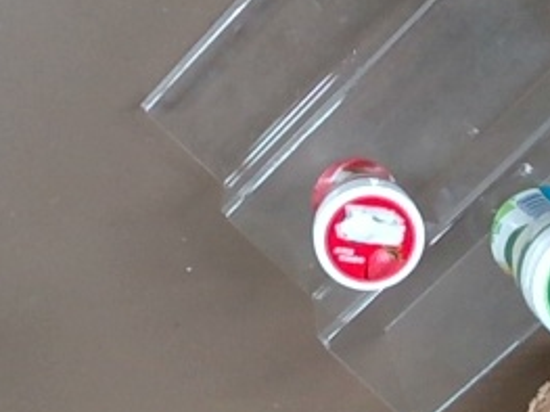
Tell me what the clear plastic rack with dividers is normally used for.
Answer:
Holding and organizing small items
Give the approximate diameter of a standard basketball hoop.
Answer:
About 46 cm (18 inches)
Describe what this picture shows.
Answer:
A small container with a red and white lid sits on a clear plastic rack on a brown surface, with a green and white container partly visible at the right edge.
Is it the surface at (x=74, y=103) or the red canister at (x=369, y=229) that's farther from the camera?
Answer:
As for the surface at (x=74, y=103) and the red canister at (x=369, y=229), the farther away is the surface at (x=74, y=103).
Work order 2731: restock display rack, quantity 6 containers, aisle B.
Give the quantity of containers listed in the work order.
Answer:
The work order lists 6 containers.
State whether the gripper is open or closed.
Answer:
The gripper can't be clearly seen in this photo, so I can't tell whether it is open or closed.
